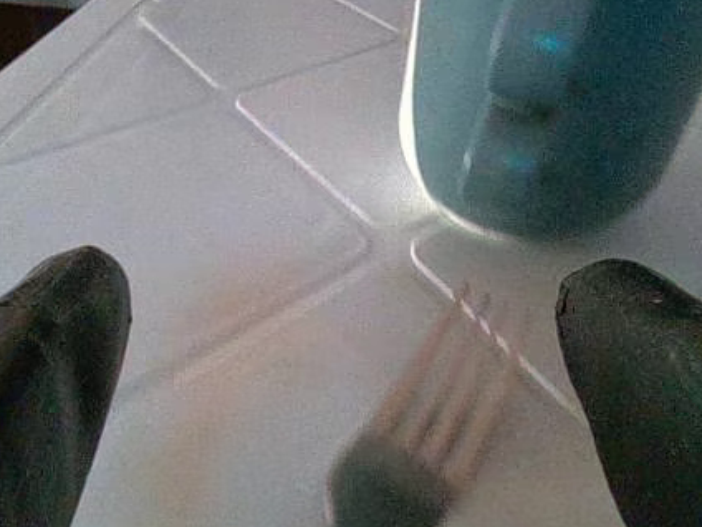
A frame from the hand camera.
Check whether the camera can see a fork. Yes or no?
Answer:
yes
